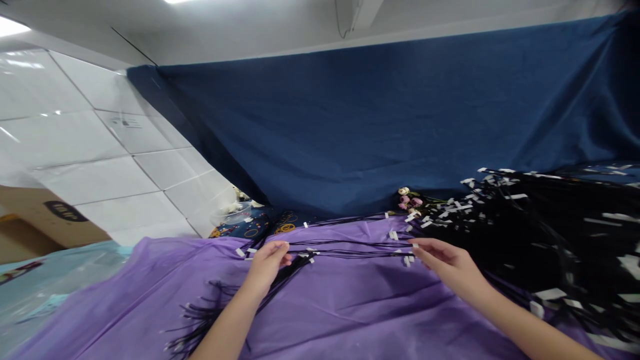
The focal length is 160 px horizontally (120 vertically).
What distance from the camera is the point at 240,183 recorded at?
23.66 inches

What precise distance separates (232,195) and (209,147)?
1.156 feet

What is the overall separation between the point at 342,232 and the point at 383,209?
7.18 inches

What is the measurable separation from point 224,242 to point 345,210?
0.41m

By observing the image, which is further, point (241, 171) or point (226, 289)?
point (241, 171)

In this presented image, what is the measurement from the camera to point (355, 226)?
48.1 centimetres

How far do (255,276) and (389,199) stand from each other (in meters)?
0.44

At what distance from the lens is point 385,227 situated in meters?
0.47

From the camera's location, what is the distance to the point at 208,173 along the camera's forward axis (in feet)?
2.06

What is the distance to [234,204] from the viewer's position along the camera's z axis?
72.9 centimetres

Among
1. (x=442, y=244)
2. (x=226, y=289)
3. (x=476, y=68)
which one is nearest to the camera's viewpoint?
(x=442, y=244)

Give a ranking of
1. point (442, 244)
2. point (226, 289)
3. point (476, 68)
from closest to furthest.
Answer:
1. point (442, 244)
2. point (226, 289)
3. point (476, 68)

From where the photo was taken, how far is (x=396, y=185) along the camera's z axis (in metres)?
0.54

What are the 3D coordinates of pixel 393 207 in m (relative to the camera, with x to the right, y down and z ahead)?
(0.230, 0.131, 0.538)

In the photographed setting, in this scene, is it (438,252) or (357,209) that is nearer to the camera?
(438,252)

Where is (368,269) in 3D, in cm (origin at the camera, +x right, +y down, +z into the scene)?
(9.2, 25.9, 33.8)

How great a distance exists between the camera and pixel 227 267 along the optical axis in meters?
0.39

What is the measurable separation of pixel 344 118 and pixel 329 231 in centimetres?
46.8

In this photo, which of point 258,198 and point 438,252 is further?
point 258,198

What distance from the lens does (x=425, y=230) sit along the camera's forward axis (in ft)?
1.38

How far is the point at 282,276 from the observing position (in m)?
0.35

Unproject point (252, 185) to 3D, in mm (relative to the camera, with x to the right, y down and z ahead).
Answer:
(-286, 38, 609)

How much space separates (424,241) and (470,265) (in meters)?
0.07
